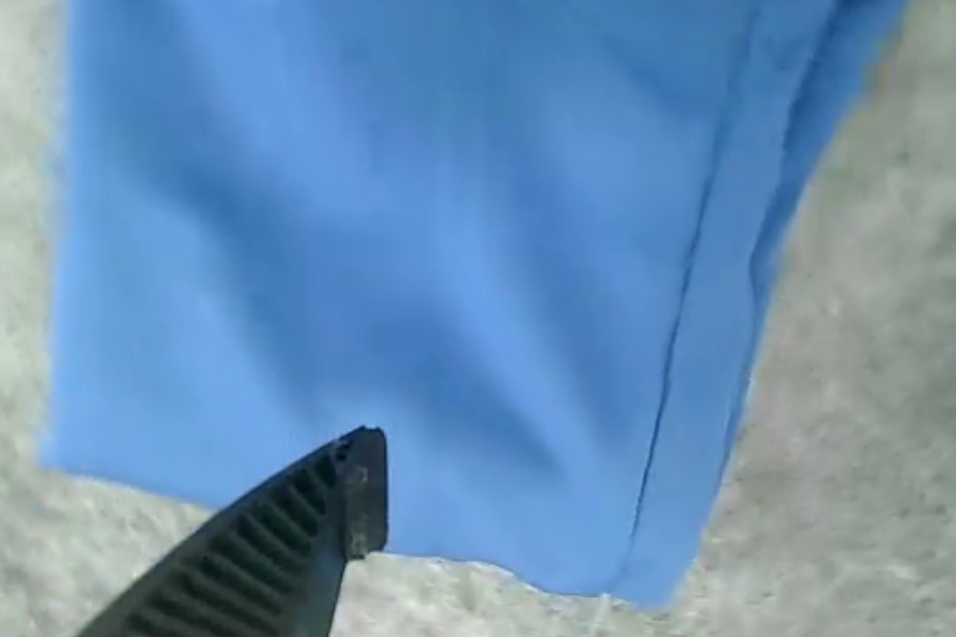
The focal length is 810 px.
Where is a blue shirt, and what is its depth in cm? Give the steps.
Pixel: (428, 197)
Endpoints: (59, 209), (778, 247)
Size in the image = √((778 − 59)² + (247 − 209)²) = 720 px
Real size ≈ 16.5 cm
Distance from the camera = focal length × real size ÷ size in the image = 810 × 16.5 ÷ 720 = 18.6 cm
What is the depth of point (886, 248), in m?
0.18
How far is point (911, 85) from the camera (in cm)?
17.0
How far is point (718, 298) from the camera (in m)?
0.19
